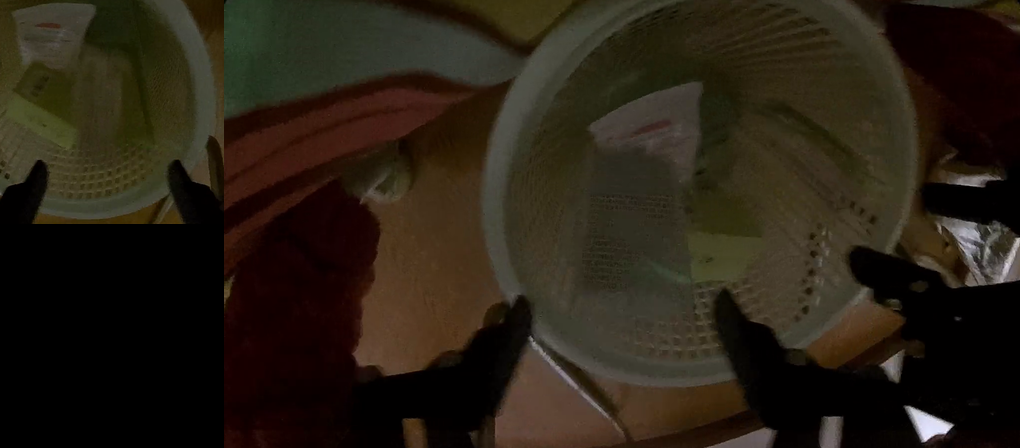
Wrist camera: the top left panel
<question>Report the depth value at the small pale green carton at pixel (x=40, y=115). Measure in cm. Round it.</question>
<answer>roughly 23 cm</answer>
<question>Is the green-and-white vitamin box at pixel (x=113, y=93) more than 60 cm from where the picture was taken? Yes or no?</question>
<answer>no</answer>
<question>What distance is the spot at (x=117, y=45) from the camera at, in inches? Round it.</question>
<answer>roughly 10 in</answer>
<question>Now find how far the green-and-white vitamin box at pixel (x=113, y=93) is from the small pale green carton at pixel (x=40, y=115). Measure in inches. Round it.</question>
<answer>roughly 3 in</answer>
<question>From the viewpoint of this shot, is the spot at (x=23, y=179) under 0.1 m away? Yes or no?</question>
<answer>no</answer>
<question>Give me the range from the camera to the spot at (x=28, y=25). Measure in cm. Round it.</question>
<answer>roughly 22 cm</answer>
